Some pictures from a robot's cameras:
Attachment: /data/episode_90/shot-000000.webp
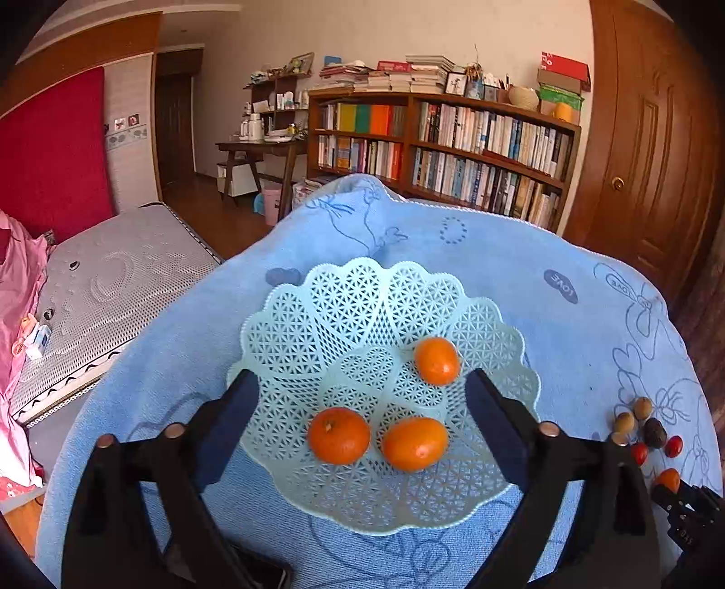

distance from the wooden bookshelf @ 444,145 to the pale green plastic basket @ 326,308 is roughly 1295 mm
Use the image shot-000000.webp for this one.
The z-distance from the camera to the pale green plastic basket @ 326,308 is 242 mm.
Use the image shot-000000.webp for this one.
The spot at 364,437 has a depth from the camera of 160 mm.
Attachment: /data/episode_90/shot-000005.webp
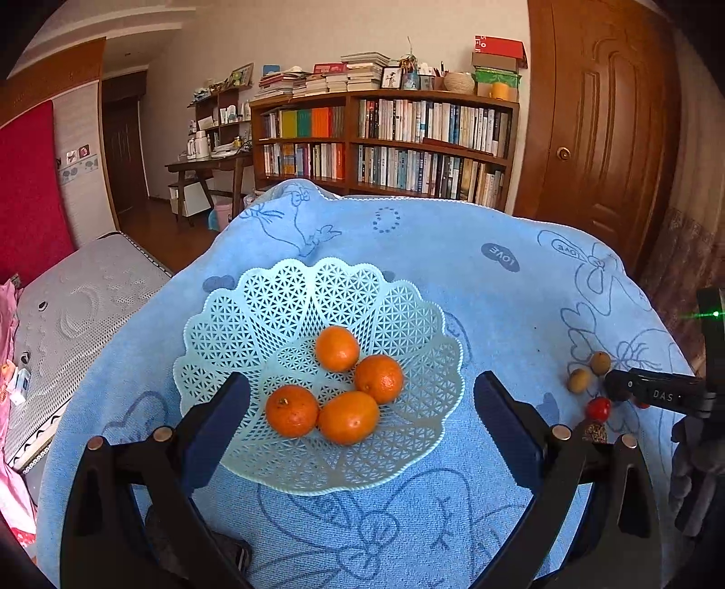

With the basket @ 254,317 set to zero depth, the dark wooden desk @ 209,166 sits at 1431 mm.
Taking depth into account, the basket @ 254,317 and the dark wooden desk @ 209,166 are 2010 mm apart.
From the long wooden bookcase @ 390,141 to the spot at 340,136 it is 325 mm.
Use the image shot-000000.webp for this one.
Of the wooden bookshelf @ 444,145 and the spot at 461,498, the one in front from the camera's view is the spot at 461,498.
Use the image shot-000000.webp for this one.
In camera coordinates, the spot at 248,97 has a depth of 2390 mm.
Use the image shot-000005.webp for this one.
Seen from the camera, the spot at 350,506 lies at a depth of 146 mm.
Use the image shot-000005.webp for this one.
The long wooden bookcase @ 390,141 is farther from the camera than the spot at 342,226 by 755 mm.
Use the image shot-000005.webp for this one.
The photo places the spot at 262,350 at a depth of 243 mm.
